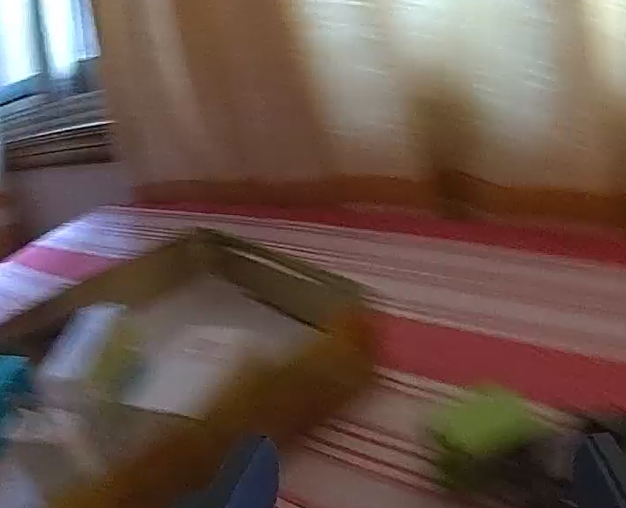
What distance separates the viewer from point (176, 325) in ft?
1.214

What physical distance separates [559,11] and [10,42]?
105.3cm

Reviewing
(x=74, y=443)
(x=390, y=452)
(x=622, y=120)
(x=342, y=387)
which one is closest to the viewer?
(x=74, y=443)

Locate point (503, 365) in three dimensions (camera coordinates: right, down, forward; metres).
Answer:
(0.104, 0.062, 0.282)

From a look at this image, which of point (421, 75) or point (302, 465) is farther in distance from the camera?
point (421, 75)

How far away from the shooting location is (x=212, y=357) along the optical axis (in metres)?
0.280

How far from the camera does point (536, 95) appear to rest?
1.254 ft

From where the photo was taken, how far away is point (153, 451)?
19.5 centimetres

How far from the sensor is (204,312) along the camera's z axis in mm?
380

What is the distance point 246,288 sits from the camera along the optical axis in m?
0.397

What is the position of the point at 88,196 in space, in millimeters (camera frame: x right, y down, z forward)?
(-376, -98, 845)

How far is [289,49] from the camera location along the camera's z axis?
47.8cm

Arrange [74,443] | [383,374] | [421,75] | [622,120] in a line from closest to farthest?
[74,443]
[383,374]
[622,120]
[421,75]

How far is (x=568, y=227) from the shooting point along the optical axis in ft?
1.378

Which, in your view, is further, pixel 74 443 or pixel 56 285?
pixel 56 285

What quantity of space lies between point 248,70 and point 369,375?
35.3 centimetres

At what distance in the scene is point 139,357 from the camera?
0.305 metres

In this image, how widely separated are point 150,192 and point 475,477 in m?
0.587

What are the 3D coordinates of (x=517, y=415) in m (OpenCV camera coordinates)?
(0.082, 0.066, 0.203)

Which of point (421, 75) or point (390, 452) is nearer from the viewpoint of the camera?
point (390, 452)

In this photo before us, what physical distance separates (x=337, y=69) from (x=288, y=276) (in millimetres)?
211

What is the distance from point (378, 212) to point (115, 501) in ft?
1.249

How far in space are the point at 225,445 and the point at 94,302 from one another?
0.195m
